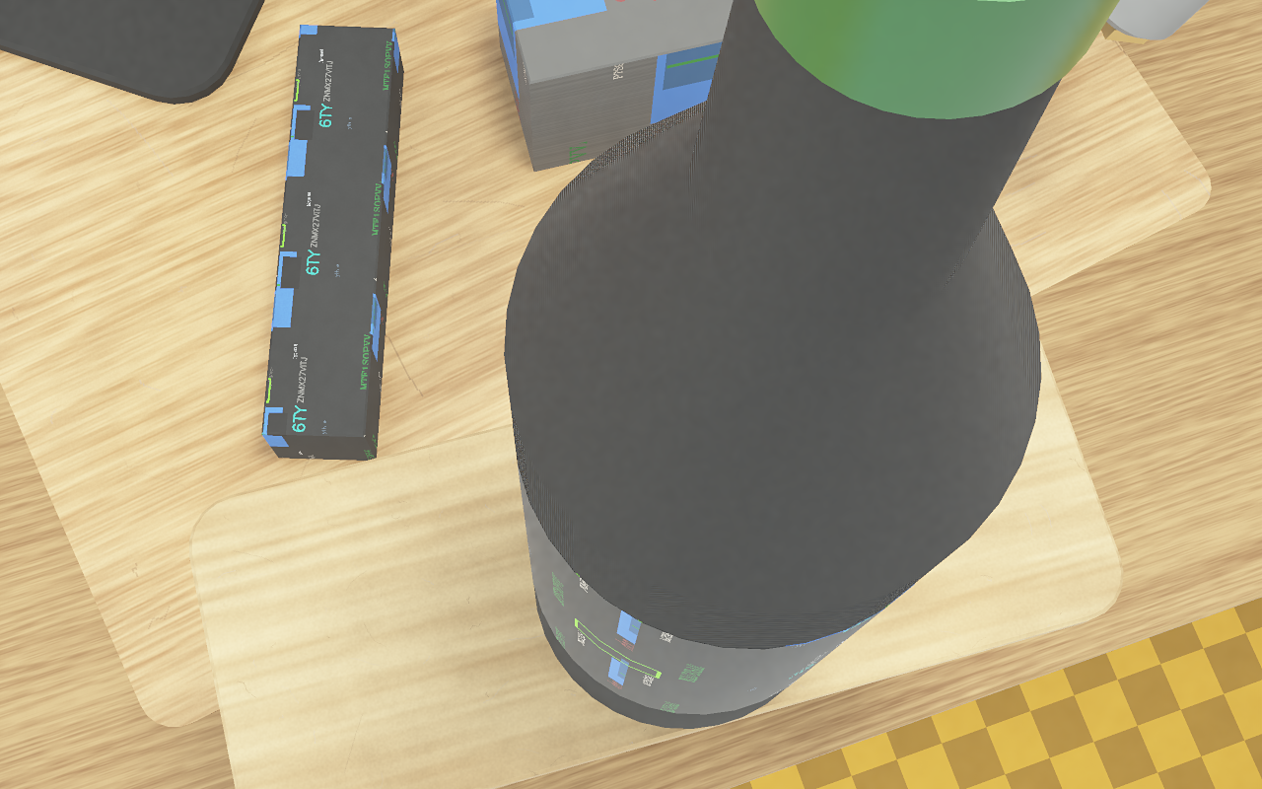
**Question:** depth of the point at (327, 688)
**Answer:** 15.1 inches

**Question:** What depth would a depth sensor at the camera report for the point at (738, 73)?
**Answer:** 5.3 inches

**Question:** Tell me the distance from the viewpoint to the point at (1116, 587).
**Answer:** 15.7 inches

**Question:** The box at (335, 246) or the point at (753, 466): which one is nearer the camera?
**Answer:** the point at (753, 466)

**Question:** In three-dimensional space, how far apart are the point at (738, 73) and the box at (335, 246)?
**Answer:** 20.3 inches

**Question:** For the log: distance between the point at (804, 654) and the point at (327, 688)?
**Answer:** 6.5 inches

